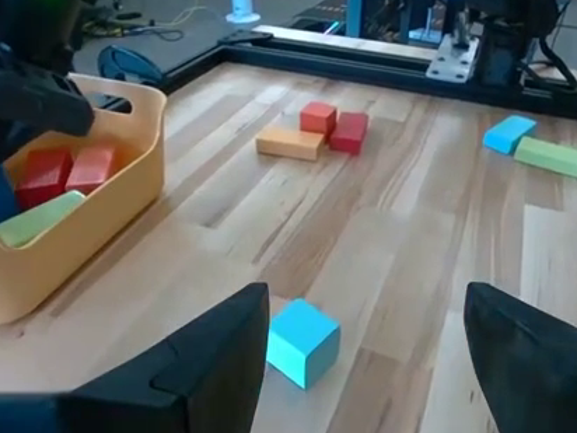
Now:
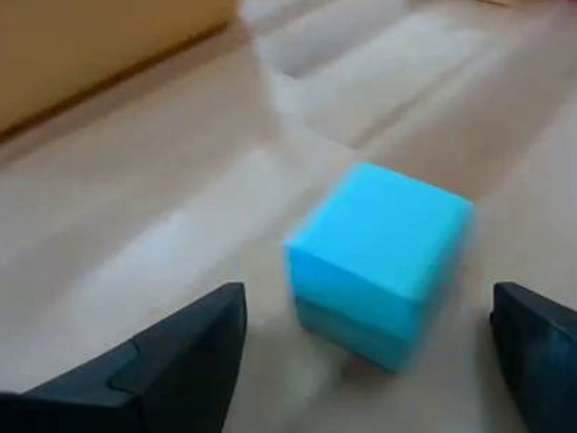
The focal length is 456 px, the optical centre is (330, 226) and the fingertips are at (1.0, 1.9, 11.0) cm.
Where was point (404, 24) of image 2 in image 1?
[262, 181]
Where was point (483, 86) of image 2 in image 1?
[310, 215]
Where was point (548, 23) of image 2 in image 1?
[338, 170]
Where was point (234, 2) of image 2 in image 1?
[162, 184]
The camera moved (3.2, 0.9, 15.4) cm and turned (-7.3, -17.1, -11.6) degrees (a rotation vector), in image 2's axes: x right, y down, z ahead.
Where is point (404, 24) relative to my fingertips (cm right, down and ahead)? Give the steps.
Same point in image 1: (262, 181)
Lens distortion: small
Without the rotation = (262, 181) rotated by (7.3, 17.1, 11.6) degrees = (415, 122)
Disparity in y = 122 − 24 = 98 px
Pixels from centre = 122 − 226 = -104 px
Depth = (focal length × move down − pixels from centre × move ahead) / disparity = (456 × 0.9 − (-104) × 15.4) / 98 = (410.4 − (-1601.6)) / 98 = 2012 / 98 = 20.5 cm
Right of the camera = (x − centre x) × depth / focal length = (404 − 330) × 20.5 / 456 = 3.3 cm
Down from the camera = (y − centre y) × depth / focal length = (24 − 226) × 20.5 / 456 = -9.1 cm
Offset = (right, down, depth) − fingertips = (3.3, -9.1, 20.5) − (1.0, 1.9, 11.0) = (2.3, -11.0, 9.5) cm
If I closed now, would that point be between the fingertips? no
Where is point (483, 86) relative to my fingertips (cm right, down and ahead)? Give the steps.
Same point in image 1: (310, 215)
Lens distortion: small
Without the rotation = (310, 215) rotated by (7.3, 17.1, 11.6) degrees = (457, 165)
Disparity in y = 165 − 86 = 79 px
Pixels from centre = 165 − 226 = -61 px
Depth = (focal length × move down − pixels from centre × move ahead) / disparity = (456 × 0.9 − (-61) × 15.4) / 79 = (410.4 − (-939.4)) / 79 = 1349.8 / 79 = 17.1 cm
Right of the camera = (x − centre x) × depth / focal length = (483 − 330) × 17.1 / 456 = 5.7 cm
Down from the camera = (y − centre y) × depth / focal length = (86 − 226) × 17.1 / 456 = -5.2 cm
Offset = (right, down, depth) − fingertips = (5.7, -5.2, 17.1) − (1.0, 1.9, 11.0) = (4.7, -7.1, 6.1) cm
If I closed now, would that point be between the fingertips? no
